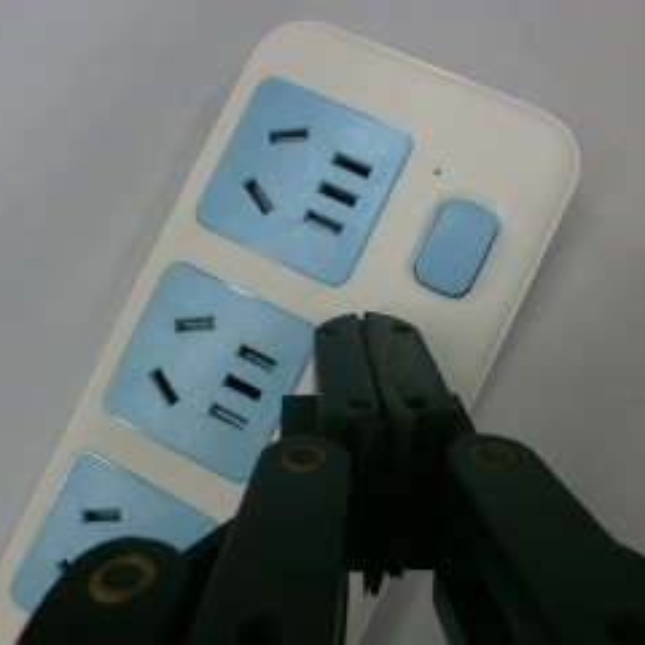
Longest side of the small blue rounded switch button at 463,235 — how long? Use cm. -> 1.8 centimeters
